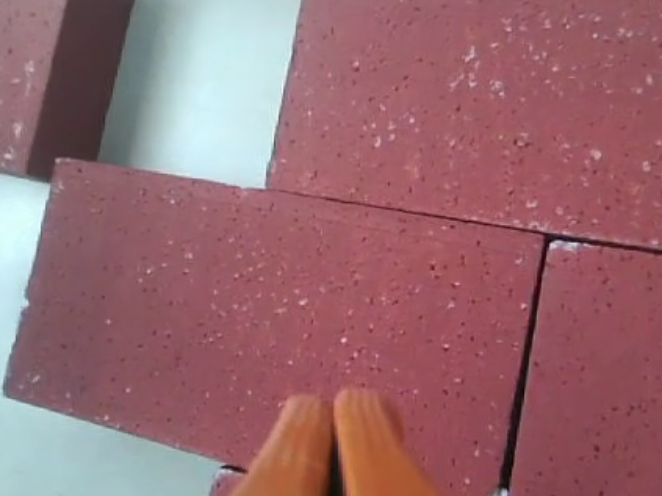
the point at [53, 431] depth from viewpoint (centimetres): 43.0
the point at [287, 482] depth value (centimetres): 8.8
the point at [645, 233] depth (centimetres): 28.9
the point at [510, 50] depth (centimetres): 31.6
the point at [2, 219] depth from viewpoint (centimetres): 46.2
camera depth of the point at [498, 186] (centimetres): 31.2
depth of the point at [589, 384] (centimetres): 28.9
